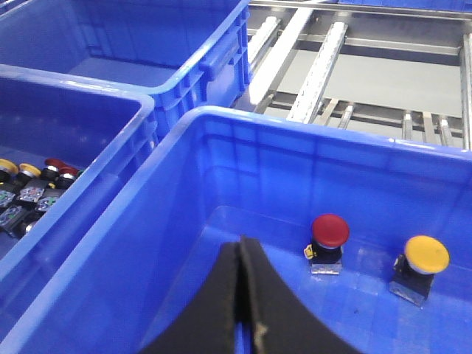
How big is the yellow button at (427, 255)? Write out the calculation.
True span: about 3.4 cm
Opposite edges: (427, 236), (427, 273)
Span in the image = 273 - 236 = 37 px
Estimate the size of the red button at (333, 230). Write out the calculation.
True span: about 3.5 cm
Opposite edges: (312, 230), (349, 230)
Span in the image = 349 - 312 = 37 px
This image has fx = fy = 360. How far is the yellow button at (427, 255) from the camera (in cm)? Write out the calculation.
Depth = focal length * true span / span in the image = 360 * 3.4 / 37 = 33.1 cm
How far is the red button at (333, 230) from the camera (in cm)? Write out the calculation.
Depth = focal length * true span / span in the image = 360 * 3.5 / 37 = 34.1 cm
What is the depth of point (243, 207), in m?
0.468
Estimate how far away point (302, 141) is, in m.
0.355
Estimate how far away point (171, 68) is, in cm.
76.3
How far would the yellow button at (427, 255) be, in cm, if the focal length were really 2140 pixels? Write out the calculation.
Depth = focal length * true span / span in the image = 2140 * 3.4 / 37 = 196.6 cm
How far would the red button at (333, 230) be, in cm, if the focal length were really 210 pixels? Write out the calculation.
Depth = focal length * true span / span in the image = 210 * 3.5 / 37 = 19.9 cm
